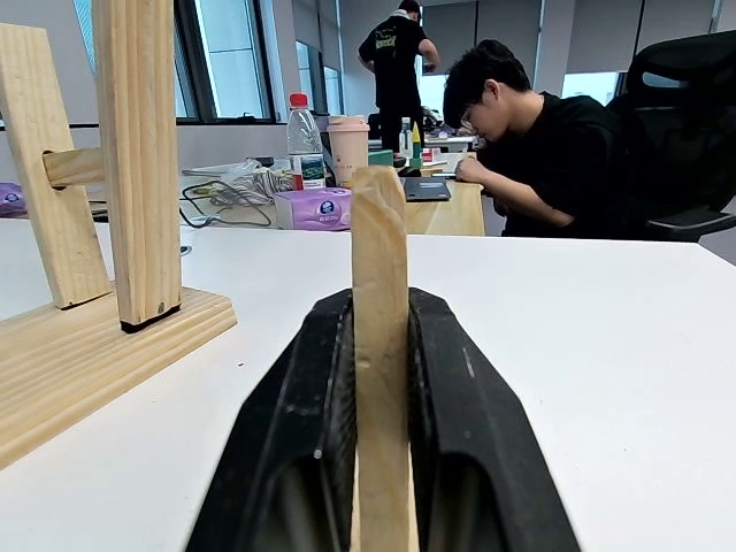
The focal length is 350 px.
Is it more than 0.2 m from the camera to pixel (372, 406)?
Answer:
no
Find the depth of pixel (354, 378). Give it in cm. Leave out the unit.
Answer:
7.8
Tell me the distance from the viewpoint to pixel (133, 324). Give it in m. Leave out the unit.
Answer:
0.237
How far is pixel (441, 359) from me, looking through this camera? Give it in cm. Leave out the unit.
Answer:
6.4
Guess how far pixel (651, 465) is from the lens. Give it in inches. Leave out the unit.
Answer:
6.1
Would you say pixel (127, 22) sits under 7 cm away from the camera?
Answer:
no
